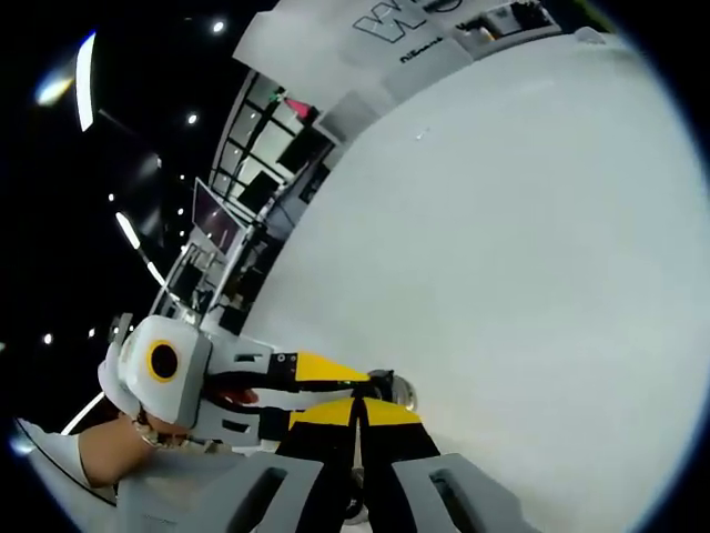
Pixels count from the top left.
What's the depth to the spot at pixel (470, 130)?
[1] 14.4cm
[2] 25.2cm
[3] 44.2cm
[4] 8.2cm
2

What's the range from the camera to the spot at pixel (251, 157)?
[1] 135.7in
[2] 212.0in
1

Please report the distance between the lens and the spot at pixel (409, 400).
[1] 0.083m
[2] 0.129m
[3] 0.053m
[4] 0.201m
2

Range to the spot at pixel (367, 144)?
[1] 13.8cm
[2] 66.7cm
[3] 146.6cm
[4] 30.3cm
2

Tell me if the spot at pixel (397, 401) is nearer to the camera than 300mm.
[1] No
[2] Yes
2

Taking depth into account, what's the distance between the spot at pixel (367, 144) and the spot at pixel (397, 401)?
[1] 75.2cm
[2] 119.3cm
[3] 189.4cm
1

